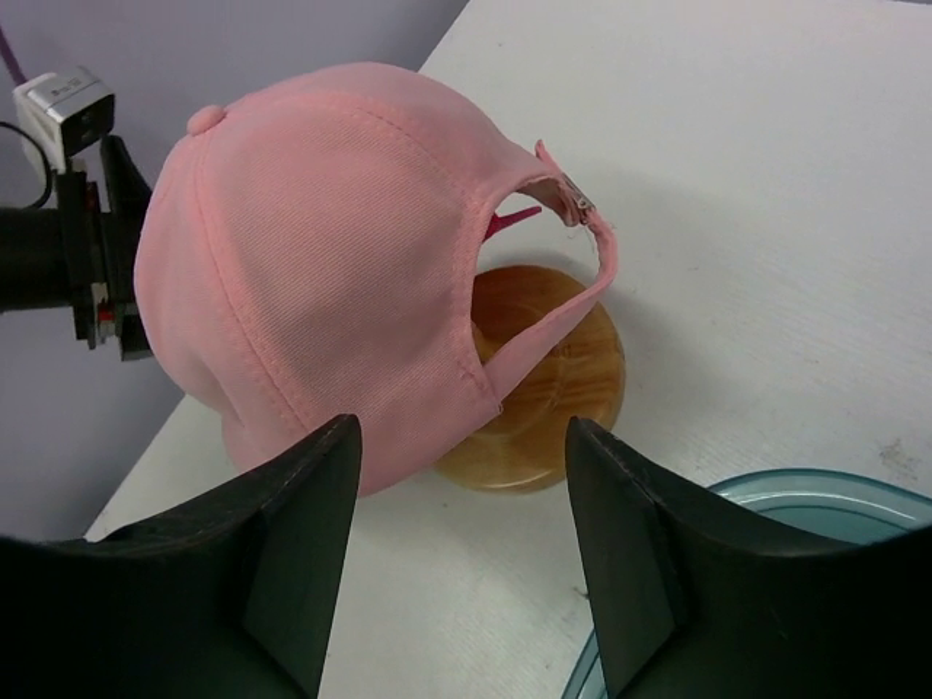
(1) From the camera's view, does the translucent teal oval tray at (839,506) sit to the right or to the left of the pink hat?
[1] right [2] left
Solution: 1
(2) From this view, does the pink hat appear wider than 30 centimeters?
[1] Yes [2] No
Solution: 2
(3) is the pink hat down or up from the translucent teal oval tray at (839,506) in the frame
[1] down [2] up
Solution: 2
